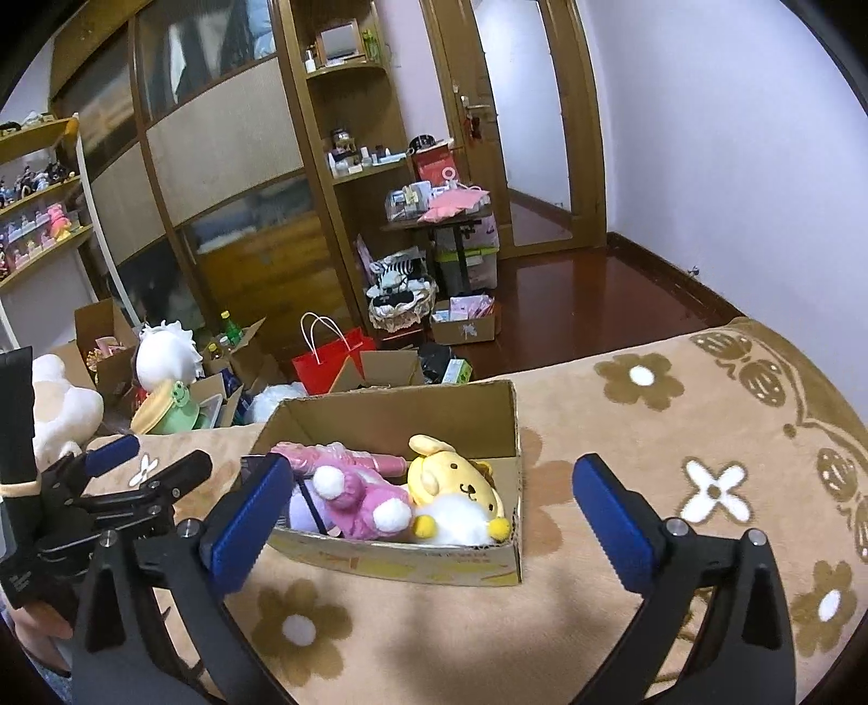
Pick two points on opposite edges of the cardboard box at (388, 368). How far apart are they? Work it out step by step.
True size: about 21.1 cm
Edges: (339, 372), (421, 366)
Size in the image = sqrt((421 - 339)^2 + (372 - 366)^2) = 82 px
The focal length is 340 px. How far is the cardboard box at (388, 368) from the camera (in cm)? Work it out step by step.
Distance = focal length * true size / size in the image = 340 * 21.1 / 82 = 87.5 cm
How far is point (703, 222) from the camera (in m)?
1.034
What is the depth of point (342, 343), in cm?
91.9
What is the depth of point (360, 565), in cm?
23.4
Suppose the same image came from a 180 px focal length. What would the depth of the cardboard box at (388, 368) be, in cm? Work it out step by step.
Distance = focal length * true size / size in the image = 180 * 21.1 / 82 = 46.3 cm
